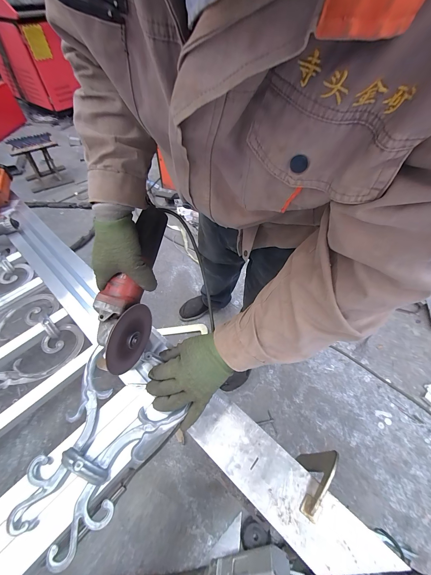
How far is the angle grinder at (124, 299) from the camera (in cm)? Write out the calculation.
Endpoints: (143, 210), (117, 376)
Actual size ≈ 29.9 cm
Size in the image = sqrt((143 - 117)^2 + (376 - 210)^2) = 168 px
Focal length ≈ 240 px
Depth = focal length * actual size / size in the image = 240 * 29.9 / 168 = 42.7 cm
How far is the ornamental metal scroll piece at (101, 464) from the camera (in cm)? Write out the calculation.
Endpoints: (171, 413), (56, 573)
Actual size ≈ 31.2 cm
Size in the image = sqrt((171 - 56)^2 + (573 - 413)^2) = 197 px
Depth = focal length * actual size / size in the image = 240 * 31.2 / 197 = 38.0 cm
